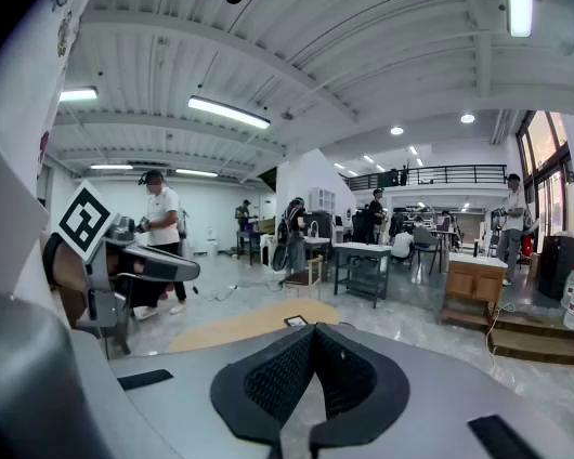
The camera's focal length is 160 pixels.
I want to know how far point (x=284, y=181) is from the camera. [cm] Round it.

396 cm

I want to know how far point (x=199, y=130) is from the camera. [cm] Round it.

273 cm

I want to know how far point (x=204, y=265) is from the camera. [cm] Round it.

414 cm

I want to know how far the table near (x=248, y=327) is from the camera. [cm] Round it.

84 cm

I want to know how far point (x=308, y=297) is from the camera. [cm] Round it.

219 cm

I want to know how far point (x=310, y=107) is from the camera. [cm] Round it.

232 cm

